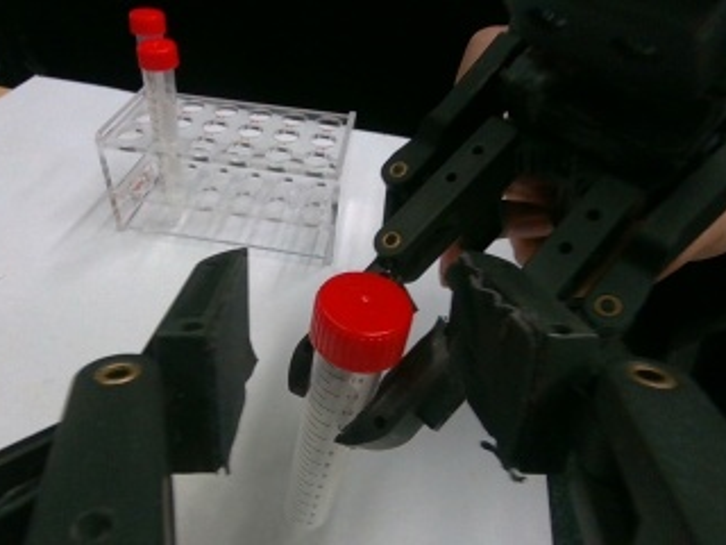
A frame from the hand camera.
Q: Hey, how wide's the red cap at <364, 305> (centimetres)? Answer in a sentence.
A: For the red cap at <364, 305>, the width is 2.0 centimeters.
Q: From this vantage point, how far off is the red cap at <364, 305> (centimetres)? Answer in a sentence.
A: The red cap at <364, 305> has a depth from the camera of 10.3 centimeters.
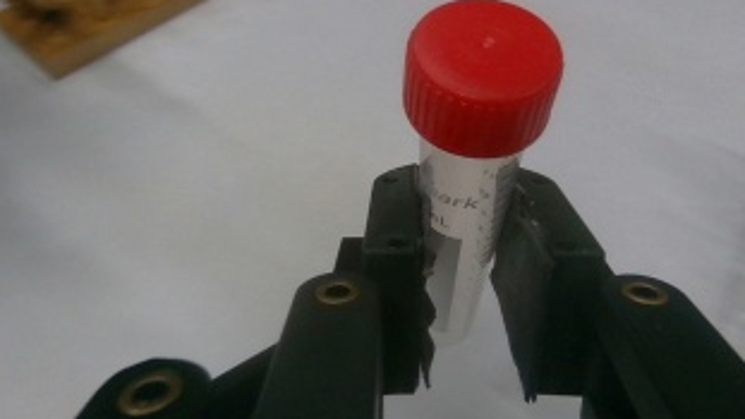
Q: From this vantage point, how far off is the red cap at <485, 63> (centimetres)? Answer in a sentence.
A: The red cap at <485, 63> has a depth from the camera of 6.6 centimeters.
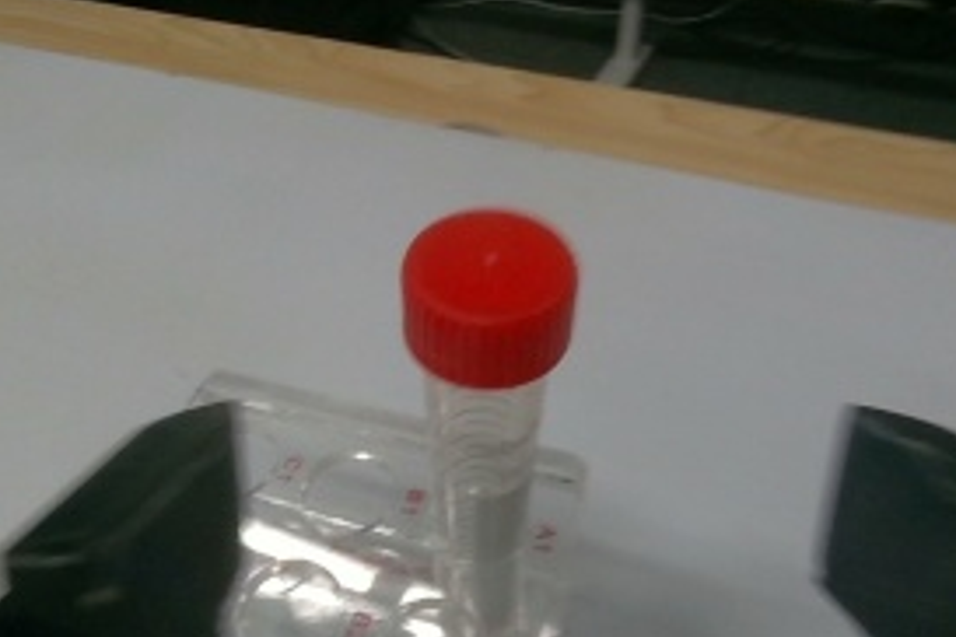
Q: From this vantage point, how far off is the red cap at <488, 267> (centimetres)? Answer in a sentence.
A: The red cap at <488, 267> has a depth from the camera of 8.6 centimeters.
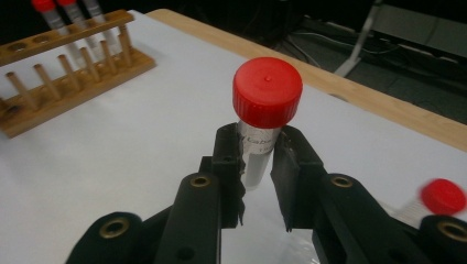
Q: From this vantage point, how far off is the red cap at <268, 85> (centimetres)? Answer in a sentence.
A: The red cap at <268, 85> has a depth from the camera of 7.3 centimeters.
